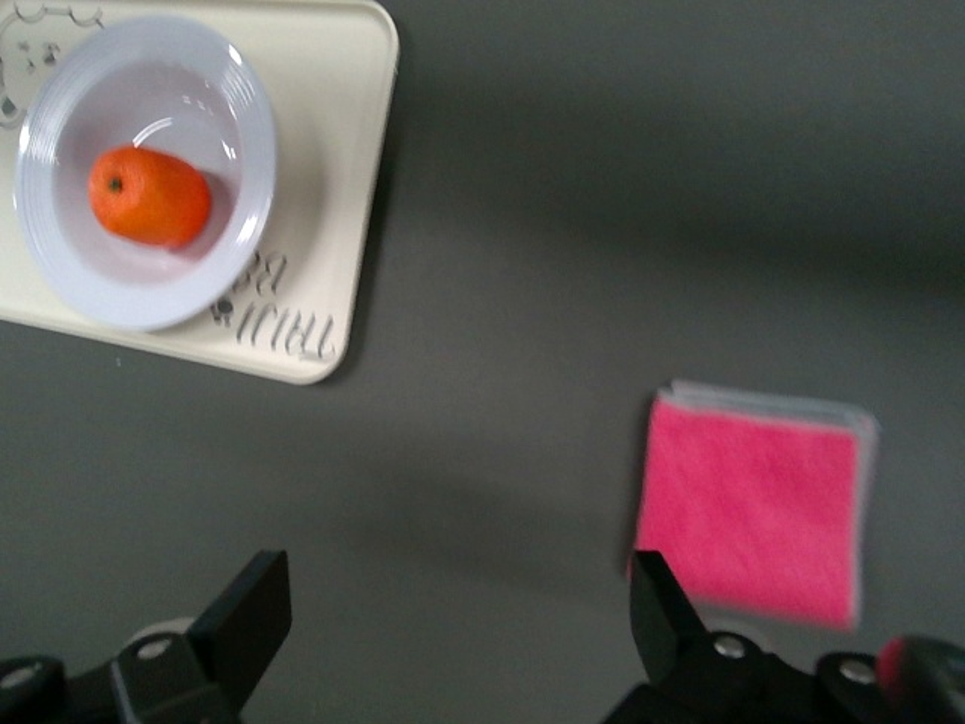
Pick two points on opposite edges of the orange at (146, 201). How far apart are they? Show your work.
Actual span: about 6.4 cm
Edges: (134, 242), (162, 153)
Apparent span = sqrt((162 - 134)^2 + (242 - 153)^2) = 93 px
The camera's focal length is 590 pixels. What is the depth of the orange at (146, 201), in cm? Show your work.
Distance = focal length * actual span / apparent span = 590 * 6.4 / 93 = 40.6 cm
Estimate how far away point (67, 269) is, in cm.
45.7
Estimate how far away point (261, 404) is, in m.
0.421
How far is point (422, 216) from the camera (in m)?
0.393
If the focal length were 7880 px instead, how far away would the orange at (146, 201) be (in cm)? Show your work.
Distance = focal length * actual span / apparent span = 7880 * 6.4 / 93 = 542.3 cm
